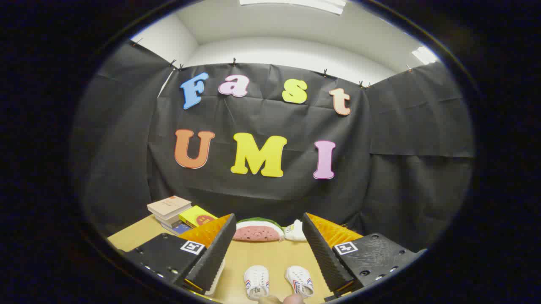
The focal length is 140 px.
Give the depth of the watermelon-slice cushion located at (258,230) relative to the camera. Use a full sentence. From the lens, the watermelon-slice cushion located at (258,230) is about 56.3 centimeters away.
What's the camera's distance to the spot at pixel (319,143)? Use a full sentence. The spot at pixel (319,143) appears at a camera distance of 91.0 centimeters.
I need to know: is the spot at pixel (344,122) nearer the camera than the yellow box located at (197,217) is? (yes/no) No.
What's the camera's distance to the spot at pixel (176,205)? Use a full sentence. Seen from the camera, the spot at pixel (176,205) lies at a depth of 58.6 centimeters.
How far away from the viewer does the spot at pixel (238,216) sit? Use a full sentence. Measured from the camera, the spot at pixel (238,216) is 84.0 centimeters away.
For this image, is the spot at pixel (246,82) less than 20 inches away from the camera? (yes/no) No.
